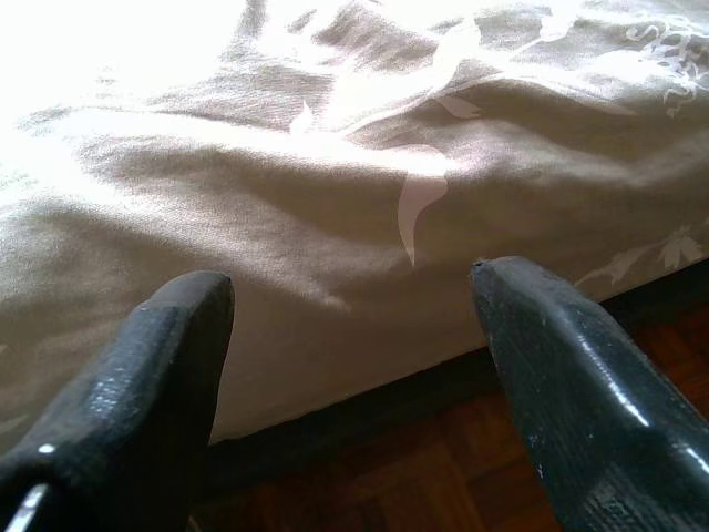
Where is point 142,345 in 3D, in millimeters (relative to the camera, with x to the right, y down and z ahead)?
(-30, 12, 64)

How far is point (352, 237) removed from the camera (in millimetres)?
182

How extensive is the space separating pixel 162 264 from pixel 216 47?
4.27 inches

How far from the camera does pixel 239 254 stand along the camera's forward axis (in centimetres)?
17.1

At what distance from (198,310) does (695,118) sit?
249 mm

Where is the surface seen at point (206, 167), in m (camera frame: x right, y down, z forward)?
(-0.058, -0.037, 0.175)

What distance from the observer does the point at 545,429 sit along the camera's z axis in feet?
0.23

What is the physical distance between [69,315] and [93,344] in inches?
0.52

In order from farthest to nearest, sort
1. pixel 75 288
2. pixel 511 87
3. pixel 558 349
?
pixel 511 87 > pixel 75 288 > pixel 558 349

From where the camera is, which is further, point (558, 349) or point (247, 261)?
point (247, 261)

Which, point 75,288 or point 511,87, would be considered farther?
point 511,87

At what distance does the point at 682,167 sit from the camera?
0.708 feet

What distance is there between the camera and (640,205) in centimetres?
21.8

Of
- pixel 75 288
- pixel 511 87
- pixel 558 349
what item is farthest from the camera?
pixel 511 87

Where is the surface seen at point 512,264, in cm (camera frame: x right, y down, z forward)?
(3.2, 0.0, 9.0)

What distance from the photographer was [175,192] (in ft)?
0.56

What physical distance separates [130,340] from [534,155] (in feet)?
0.60

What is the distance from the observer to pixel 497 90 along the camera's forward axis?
0.20 meters

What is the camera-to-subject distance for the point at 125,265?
162 mm

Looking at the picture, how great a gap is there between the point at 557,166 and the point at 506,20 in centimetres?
8.5

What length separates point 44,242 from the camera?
15.8cm

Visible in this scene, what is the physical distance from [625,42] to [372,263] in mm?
176
